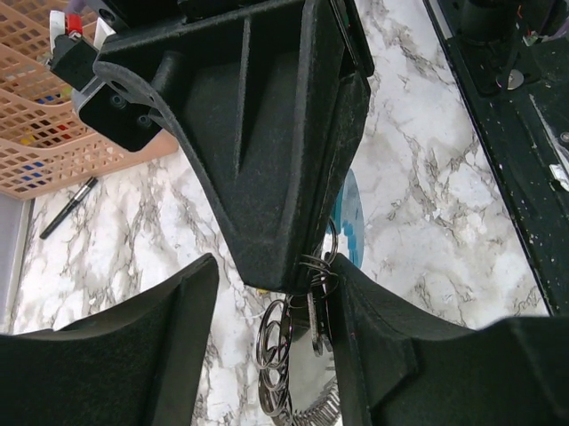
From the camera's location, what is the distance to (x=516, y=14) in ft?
1.431

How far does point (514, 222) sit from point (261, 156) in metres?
0.379

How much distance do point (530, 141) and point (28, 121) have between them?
0.725 meters

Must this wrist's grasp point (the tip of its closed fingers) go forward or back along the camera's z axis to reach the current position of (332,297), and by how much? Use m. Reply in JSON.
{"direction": "back", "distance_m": 0.026}

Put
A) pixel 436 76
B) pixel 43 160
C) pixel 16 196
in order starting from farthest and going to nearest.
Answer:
pixel 16 196 > pixel 43 160 > pixel 436 76

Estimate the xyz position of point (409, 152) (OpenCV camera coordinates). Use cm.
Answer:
(15.4, -8.3, 44.1)

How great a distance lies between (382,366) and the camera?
0.063 meters

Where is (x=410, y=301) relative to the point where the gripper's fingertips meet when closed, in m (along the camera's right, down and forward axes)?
(0.142, 0.074, 0.233)

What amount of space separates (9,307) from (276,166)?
2.120 feet

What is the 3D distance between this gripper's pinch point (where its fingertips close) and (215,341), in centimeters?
32.1

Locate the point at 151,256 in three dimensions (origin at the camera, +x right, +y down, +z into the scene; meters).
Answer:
(-0.195, 0.055, 0.498)

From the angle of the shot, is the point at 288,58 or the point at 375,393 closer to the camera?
the point at 375,393

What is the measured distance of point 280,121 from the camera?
10.1cm

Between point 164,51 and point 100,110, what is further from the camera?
point 100,110

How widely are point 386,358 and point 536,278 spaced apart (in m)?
0.382

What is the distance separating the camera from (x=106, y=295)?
498 millimetres

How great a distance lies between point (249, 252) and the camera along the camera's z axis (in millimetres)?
93

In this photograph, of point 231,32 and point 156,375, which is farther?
point 231,32

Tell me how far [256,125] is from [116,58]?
7.5cm

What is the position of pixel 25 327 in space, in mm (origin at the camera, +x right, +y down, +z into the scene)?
(-397, 166, 522)

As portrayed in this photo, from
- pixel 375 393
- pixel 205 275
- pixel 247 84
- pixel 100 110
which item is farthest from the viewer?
pixel 100 110

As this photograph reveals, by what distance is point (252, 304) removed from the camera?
432 millimetres

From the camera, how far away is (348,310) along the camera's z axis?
0.096 metres

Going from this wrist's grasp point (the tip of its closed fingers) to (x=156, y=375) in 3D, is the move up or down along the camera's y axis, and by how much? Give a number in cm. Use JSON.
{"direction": "down", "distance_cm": 1.7}

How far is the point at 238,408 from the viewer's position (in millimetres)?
394

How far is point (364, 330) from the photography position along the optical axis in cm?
7.8

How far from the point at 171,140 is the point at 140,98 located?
0.422 m
